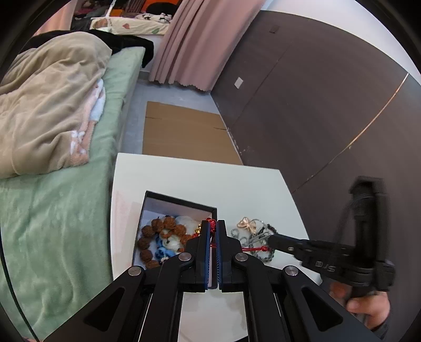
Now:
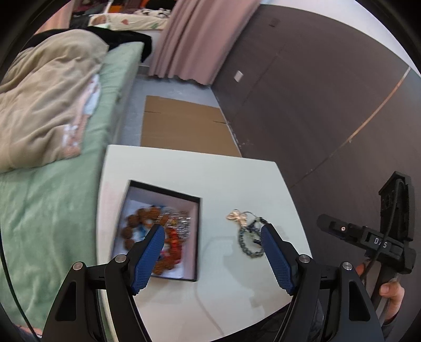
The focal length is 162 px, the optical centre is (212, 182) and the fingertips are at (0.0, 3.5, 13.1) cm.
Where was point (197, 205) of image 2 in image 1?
[211, 215]
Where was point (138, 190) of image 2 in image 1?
[153, 200]
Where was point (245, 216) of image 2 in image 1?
[254, 224]
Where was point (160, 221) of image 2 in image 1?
[176, 231]
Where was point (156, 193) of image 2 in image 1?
[171, 203]
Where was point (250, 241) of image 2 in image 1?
[260, 248]
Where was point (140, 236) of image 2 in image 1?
[156, 246]
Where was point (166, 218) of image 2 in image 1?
[181, 228]
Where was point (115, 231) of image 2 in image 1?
[134, 241]
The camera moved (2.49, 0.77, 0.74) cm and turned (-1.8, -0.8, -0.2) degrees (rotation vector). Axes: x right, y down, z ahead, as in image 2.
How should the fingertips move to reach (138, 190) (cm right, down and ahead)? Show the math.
In image 1: (153, 200)
Lens distortion: too large to triangulate
Depth ≈ 21.0 cm
Right of the camera ≈ -10.3 cm
Down from the camera ≈ 1.0 cm
Offset = (right, down, depth) − fingertips = (-10.3, 1.0, 21.0) − (0.0, 3.5, 13.1) = (-10.3, -2.5, 7.9) cm
Is that point where the fingertips would close? no
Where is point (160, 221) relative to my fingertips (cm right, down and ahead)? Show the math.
In image 1: (176, 231)
Lens distortion: too large to triangulate
Depth ≈ 21.9 cm
Right of the camera ≈ -7.4 cm
Down from the camera ≈ 5.5 cm
Offset = (right, down, depth) − fingertips = (-7.4, 5.5, 21.9) − (0.0, 3.5, 13.1) = (-7.4, 2.0, 8.8) cm
Is that point where the fingertips would close? no
